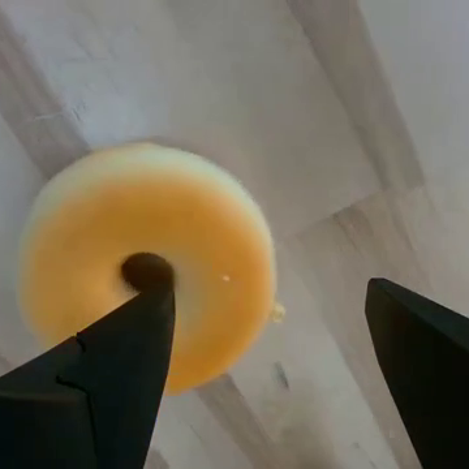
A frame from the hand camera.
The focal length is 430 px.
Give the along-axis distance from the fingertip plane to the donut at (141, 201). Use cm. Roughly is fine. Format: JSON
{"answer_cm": 3}
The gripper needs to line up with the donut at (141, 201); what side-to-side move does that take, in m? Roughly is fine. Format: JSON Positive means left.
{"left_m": 0.04}
